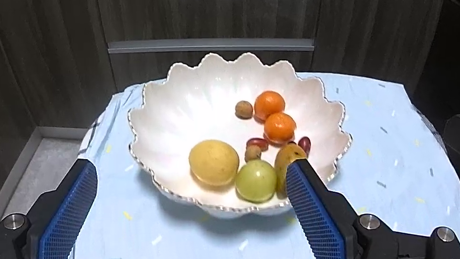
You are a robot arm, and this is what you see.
Which is further off, the yellow fruit seen at (214, 162) or the white scalloped bowl?
Answer:
The white scalloped bowl
The yellow fruit seen at (214, 162) width, in cm?
Answer:
5.7 centimetres
Based on this photo, what's the distance between the green fruit seen at (256, 177) and the yellow fruit seen at (214, 162), in cm?
Answer:
5.0 centimetres
